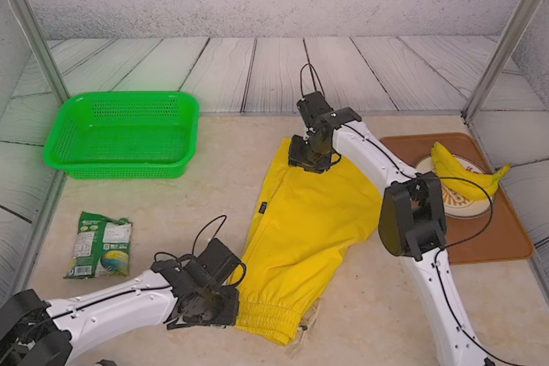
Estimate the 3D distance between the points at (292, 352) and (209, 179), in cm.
45.7
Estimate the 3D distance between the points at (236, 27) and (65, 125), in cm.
52.3
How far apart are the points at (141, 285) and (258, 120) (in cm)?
72.7
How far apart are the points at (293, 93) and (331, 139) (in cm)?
43.0
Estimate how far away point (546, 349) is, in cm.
81.7
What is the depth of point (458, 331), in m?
0.66
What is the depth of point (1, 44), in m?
0.94
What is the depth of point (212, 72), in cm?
115.8
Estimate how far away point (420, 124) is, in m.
1.21
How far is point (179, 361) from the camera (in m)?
0.81
